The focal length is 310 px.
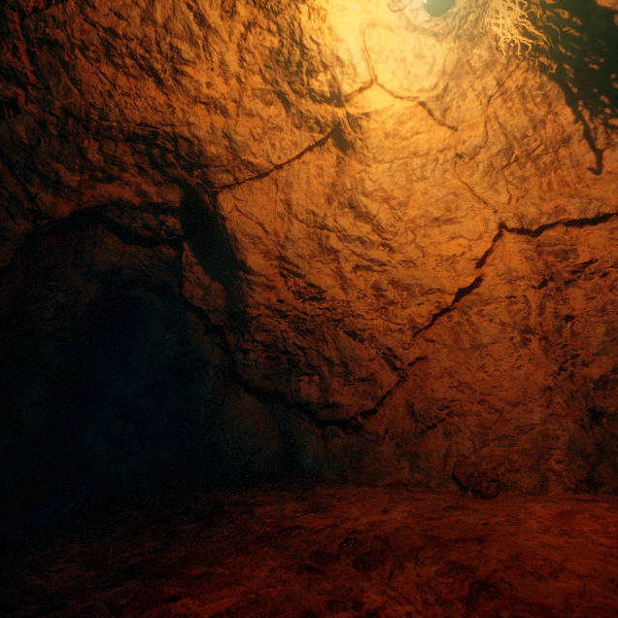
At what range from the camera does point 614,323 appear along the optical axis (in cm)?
306

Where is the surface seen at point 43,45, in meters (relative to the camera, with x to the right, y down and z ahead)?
(-2.44, -2.43, 2.86)

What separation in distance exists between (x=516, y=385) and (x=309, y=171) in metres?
3.54

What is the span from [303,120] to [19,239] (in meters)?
3.53

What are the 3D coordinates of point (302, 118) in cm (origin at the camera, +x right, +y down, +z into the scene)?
(-8, -245, 397)

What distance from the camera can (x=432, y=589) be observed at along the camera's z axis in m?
1.36

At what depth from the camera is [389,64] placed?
356 cm

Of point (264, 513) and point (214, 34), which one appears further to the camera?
point (214, 34)

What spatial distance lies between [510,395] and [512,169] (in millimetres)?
2830

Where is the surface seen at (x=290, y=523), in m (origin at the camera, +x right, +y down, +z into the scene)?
(-0.14, 1.57, 2.29)

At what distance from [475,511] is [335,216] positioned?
3.52 metres

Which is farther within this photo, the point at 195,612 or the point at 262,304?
the point at 262,304

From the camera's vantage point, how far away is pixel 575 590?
116 centimetres

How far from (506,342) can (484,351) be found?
0.71ft

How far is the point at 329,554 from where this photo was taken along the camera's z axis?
6.09ft

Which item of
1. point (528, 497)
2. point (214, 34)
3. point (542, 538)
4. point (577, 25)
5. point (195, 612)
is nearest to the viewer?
point (195, 612)

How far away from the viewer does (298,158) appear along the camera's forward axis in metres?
4.24

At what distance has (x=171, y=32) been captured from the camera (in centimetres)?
304

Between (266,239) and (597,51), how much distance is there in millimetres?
4328

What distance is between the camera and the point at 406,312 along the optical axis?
395cm

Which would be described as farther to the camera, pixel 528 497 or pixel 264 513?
pixel 264 513

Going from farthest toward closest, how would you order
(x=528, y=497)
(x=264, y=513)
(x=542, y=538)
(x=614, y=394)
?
(x=614, y=394), (x=264, y=513), (x=528, y=497), (x=542, y=538)

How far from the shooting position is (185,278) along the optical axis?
15.9ft
